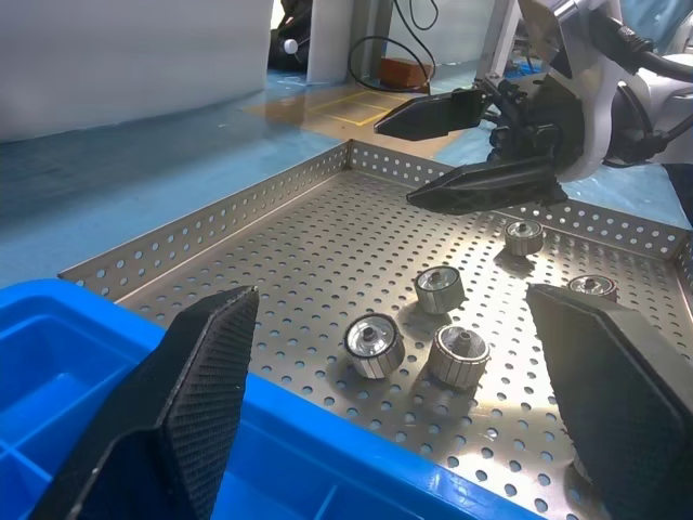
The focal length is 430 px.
<question>What does the metal roller at x=374, y=343 measure across? Roughly is fine. Reply in plain English.</question>
<answer>Around 0.03 m across.</answer>
<question>Estimate depth: the metal roller at x=374, y=343. Roughly is fine. Reply in plain English.</question>
<answer>0.27 m.</answer>
